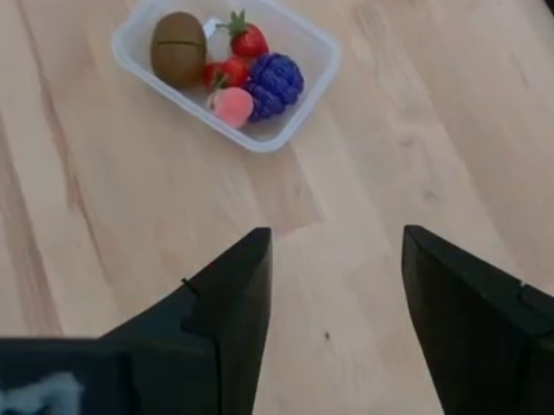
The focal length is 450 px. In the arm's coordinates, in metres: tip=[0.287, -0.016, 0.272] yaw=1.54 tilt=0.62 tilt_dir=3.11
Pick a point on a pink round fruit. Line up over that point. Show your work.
Pink round fruit: pixel (231, 104)
Where the gripper would land: (305, 276)
Gap right in the picture ≈ -0.061 m
Gap up in the picture ≈ 0.134 m
Picture right, in the arm's axes = (cos(yaw), sin(yaw)) = (cos(1.54), sin(1.54)) = (0.031, 1.000)
Picture up, in the arm's axes = (-sin(yaw), cos(yaw)) = (-1.000, 0.031)
Move = gap right × picture right + gap up × picture up = -0.061 × (0.031, 1.000) + 0.134 × (-1.000, 0.031) = (-0.136, -0.057) m
Goal = tip + move = (0.287, -0.016) + (-0.136, -0.057) = (0.151, -0.073) m
Length of the move = √((-0.136)² + (-0.057)²) = 0.147 m
Lined up before the move (within 0.02 m)? 0.147 ≥ 0.02, so no
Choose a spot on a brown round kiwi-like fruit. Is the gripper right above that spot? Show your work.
Brown round kiwi-like fruit: pixel (177, 47)
Where the gripper would land: (305, 276)
Gap right in the picture ≈ -0.108 m
Gap up in the picture ≈ 0.186 m
Picture right, in the arm's axes = (cos(yaw), sin(yaw)) = (cos(1.54), sin(1.54)) = (0.031, 1.000)
Picture up, in the arm's axes = (-sin(yaw), cos(yaw)) = (-1.000, 0.031)
Move = gap right × picture right + gap up × picture up = -0.108 × (0.031, 1.000) + 0.186 × (-1.000, 0.031) = (-0.189, -0.102) m
Goal = tip + move = (0.287, -0.016) + (-0.189, -0.102) = (0.098, -0.118) m
Length of the move = √((-0.189)² + (-0.102)²) = 0.215 m
Lined up (within 0.02 m)? 0.215 ≥ 0.02, so no
